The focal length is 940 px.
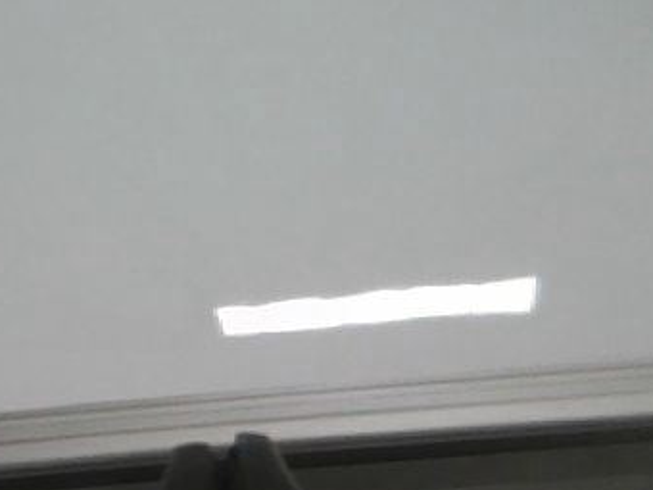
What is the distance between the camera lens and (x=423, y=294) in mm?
315

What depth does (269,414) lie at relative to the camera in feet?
1.016

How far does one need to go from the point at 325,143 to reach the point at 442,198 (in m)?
0.043

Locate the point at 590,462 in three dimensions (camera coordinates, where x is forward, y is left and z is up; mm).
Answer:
(326, -87, -72)

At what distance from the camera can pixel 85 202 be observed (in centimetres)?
31.6

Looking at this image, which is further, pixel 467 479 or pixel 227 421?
pixel 467 479

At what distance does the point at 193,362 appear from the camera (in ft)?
1.023

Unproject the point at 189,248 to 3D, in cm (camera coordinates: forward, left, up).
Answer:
(31.5, 4.6, -0.1)

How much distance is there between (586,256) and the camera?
1.040 ft

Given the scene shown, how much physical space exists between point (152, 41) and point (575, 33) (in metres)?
0.141

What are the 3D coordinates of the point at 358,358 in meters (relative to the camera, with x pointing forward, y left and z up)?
(0.313, -0.010, -0.037)

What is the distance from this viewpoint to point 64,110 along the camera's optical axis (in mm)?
319

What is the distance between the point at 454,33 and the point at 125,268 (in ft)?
0.445

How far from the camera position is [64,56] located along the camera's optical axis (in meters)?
0.321

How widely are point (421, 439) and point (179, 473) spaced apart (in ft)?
0.713

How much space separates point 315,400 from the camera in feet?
1.021

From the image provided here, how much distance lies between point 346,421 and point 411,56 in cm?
12.4

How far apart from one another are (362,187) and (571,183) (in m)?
0.068

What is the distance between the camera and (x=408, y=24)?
32.3 cm
